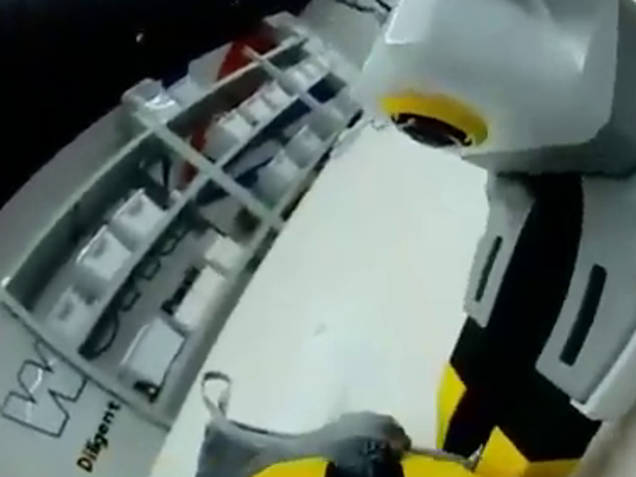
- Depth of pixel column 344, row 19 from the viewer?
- Approx. 478.6 cm
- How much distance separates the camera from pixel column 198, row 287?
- Approx. 229.1 cm
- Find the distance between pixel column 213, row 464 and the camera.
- Approx. 17.5 cm
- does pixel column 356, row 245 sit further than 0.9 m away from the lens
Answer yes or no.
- No
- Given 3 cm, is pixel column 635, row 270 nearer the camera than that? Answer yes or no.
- No
